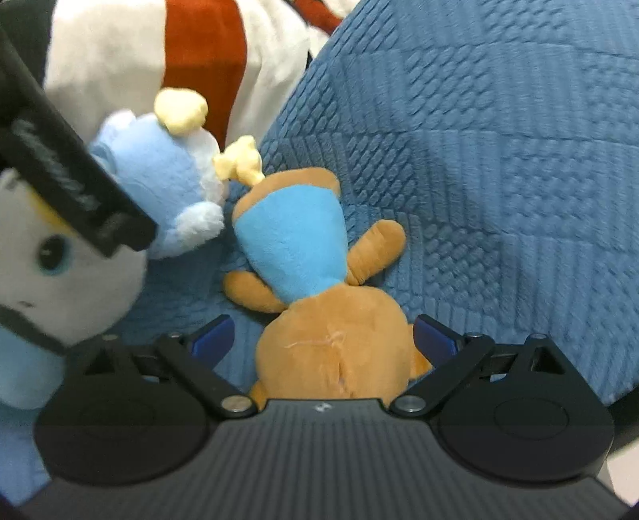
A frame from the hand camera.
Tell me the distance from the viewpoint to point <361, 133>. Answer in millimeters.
207 millimeters, roughly.
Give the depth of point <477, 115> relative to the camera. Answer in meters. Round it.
Close to 0.15 meters.
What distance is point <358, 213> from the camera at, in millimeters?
Depth: 225 millimeters.
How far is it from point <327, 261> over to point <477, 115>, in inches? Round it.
About 5 inches apart.
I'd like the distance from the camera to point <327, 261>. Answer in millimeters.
It's roughly 198 millimeters from the lens.
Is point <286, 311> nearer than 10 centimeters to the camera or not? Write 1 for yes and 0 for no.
0
